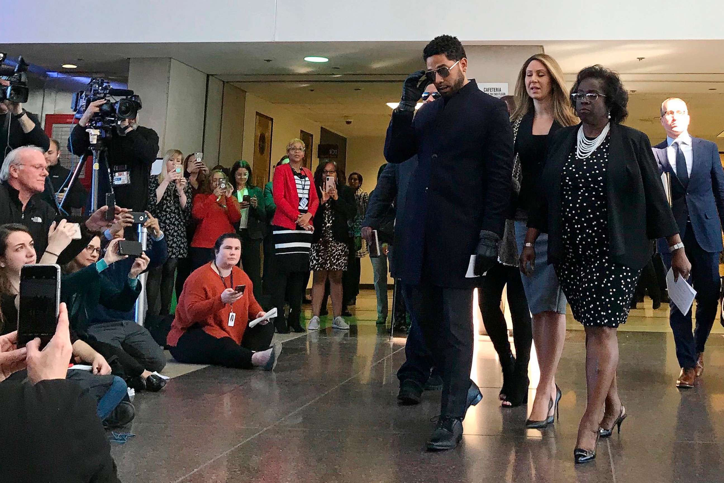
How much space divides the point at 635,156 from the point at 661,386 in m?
2.43

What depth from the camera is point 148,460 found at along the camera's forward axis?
3.20 metres

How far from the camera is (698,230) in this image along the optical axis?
520 cm

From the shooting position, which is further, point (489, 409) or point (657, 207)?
point (489, 409)

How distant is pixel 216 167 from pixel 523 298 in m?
5.24

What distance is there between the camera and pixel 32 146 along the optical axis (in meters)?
4.38

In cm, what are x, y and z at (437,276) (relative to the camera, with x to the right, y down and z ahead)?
(31, 15, 351)

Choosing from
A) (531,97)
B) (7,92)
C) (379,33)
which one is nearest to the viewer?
(531,97)

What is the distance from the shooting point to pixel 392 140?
3.69 m

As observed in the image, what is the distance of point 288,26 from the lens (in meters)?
8.30

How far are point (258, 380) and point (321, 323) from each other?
3786mm

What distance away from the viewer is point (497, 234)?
11.3 feet

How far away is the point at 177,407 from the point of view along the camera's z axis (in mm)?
4238

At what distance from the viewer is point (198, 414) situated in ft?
13.4

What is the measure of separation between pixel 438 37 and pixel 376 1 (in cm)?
485

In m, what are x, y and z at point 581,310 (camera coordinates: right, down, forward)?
(0.85, 0.27, 3.29)

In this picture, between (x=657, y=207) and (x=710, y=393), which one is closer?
(x=657, y=207)

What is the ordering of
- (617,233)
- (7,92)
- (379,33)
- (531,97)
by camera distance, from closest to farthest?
1. (617,233)
2. (531,97)
3. (7,92)
4. (379,33)

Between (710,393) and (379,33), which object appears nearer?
(710,393)

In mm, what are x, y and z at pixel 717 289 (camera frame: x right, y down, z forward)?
(2222, 300, 5320)

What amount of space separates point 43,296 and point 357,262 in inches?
356

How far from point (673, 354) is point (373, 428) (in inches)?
156

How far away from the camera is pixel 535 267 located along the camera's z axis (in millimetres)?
3812
